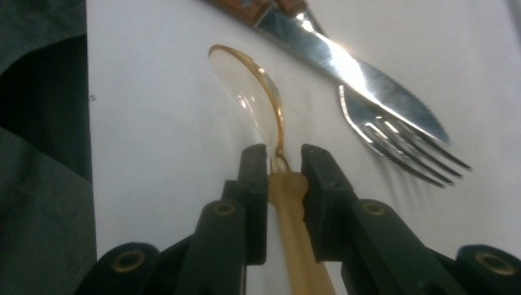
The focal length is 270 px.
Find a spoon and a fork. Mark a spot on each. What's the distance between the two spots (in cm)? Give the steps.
Spoon: pixel (245, 78), depth: about 13.4 cm
Fork: pixel (395, 140), depth: about 13.0 cm
Offset across the image: about 8.0 cm
Depth offset = 13.4 - 13.0 = 0.4 cm
Distance = sqrt(offset across the image^2 + depth offset^2) = sqrt(8.0^2 + 0.4^2) = 8.0 cm
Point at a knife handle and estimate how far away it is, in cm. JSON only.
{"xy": [248, 12], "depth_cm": 13.1}
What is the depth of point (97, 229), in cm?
12.2
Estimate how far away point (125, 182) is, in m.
0.125
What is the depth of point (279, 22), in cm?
13.4
